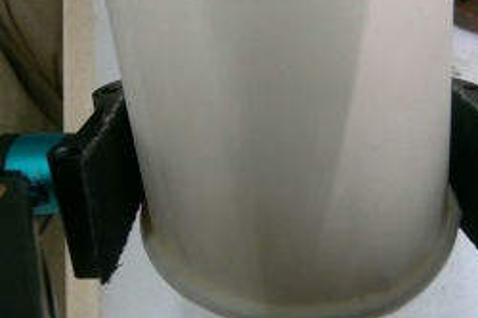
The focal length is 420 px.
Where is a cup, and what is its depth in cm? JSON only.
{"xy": [278, 77], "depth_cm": 6.5}
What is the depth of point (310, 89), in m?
0.065
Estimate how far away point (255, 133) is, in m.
0.068
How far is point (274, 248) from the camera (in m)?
0.074
